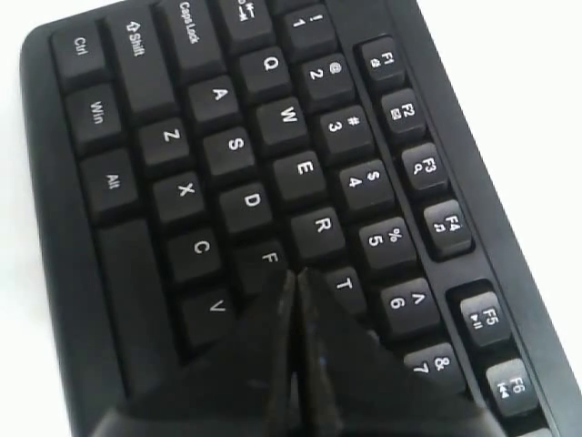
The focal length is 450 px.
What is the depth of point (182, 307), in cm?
13.1
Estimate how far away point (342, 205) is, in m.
0.136
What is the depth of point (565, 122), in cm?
15.8
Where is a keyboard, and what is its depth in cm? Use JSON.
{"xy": [219, 143], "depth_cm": 14.1}
